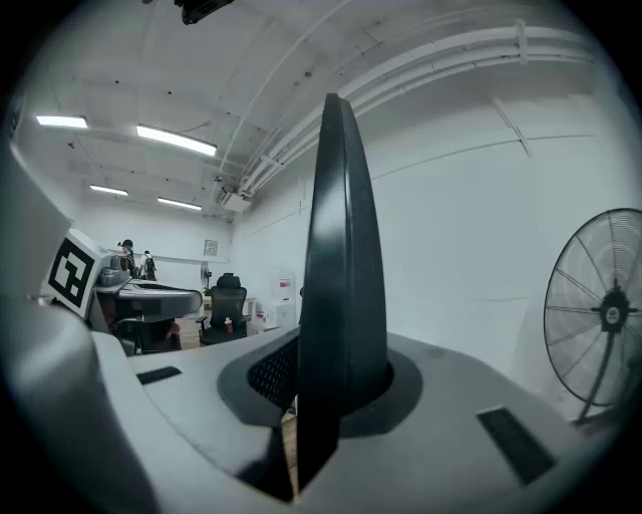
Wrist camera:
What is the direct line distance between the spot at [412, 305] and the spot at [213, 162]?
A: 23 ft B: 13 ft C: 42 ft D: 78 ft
B
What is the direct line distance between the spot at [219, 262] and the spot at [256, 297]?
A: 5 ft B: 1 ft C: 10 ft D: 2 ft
C
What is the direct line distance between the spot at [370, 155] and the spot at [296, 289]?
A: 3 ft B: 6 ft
B
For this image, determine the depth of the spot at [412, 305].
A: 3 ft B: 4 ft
A
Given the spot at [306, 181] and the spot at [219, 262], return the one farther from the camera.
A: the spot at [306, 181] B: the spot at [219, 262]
B
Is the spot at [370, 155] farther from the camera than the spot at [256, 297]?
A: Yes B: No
B
